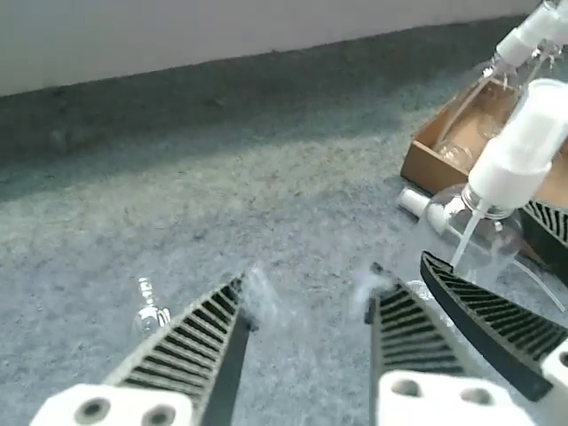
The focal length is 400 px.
the surface at [30, 348] distance from lens: 10.4 inches
distance from the surface at [30, 348] to the surface at [114, 313]: 2.1 inches
depth to the surface at [288, 114]: 16.5 inches
3D dist the surface at [267, 267] to the surface at [288, 114]: 7.1 inches
straight-line distance the surface at [80, 78] to the surface at [351, 268]: 13.6 inches
farther item, the surface at [80, 78] vs the surface at [114, 313]: The surface at [80, 78]
the surface at [179, 294] depth estimate: 11.6 inches
